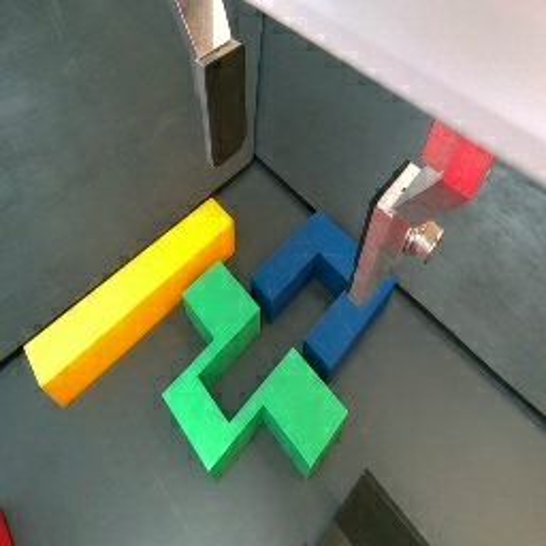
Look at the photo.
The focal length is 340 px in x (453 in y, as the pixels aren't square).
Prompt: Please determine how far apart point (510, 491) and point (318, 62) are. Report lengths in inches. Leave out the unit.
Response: 14.4

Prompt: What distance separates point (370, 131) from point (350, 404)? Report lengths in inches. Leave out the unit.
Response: 8.5

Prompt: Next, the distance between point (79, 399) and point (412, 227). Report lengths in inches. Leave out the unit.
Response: 11.8

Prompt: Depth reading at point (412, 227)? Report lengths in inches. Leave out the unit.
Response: 4.1

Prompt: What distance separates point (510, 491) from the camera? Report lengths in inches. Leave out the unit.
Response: 10.3

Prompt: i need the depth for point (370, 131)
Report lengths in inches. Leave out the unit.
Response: 14.2

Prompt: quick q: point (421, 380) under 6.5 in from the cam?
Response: no

